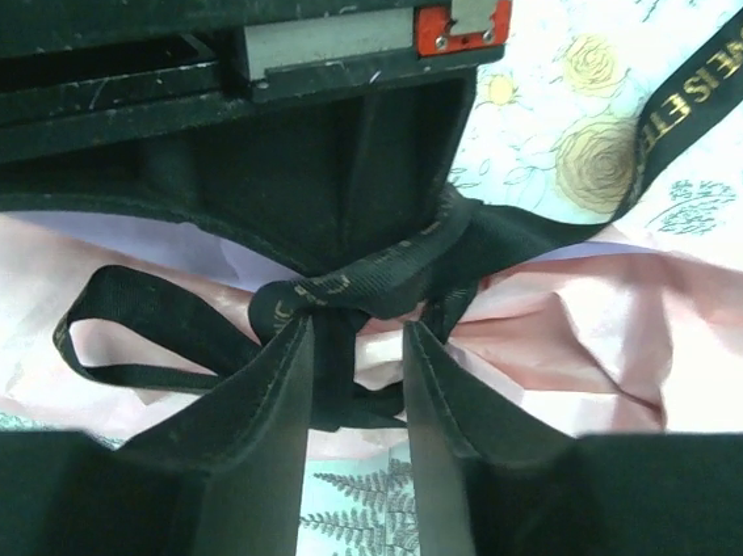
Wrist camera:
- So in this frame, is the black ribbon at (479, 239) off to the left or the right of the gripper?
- right
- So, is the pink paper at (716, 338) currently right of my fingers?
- yep
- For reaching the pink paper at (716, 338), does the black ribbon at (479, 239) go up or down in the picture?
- down
